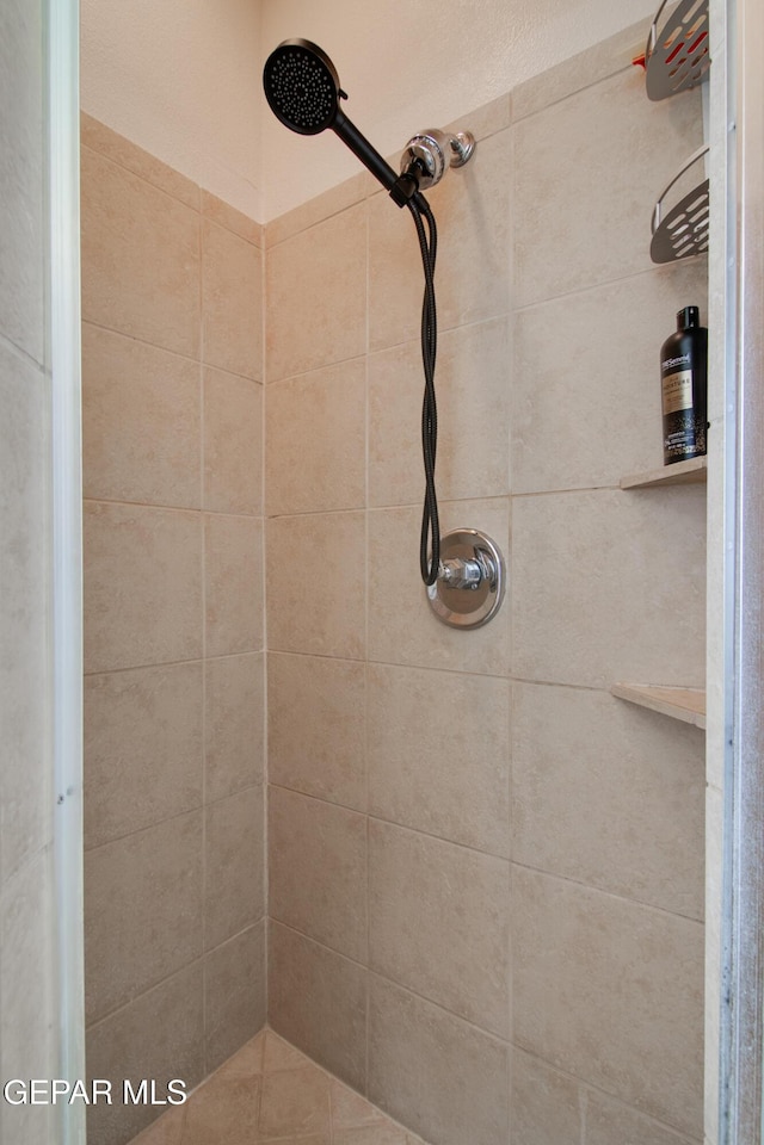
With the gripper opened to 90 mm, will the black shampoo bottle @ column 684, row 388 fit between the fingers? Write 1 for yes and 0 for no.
1

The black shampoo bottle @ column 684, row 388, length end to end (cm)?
20.2 cm.

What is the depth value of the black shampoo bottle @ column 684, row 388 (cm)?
88.2 cm.

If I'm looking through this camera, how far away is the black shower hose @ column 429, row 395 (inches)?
43.5 in.

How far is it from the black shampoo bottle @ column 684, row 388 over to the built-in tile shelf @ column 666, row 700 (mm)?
416 mm.

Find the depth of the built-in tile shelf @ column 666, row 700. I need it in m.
0.912 m.

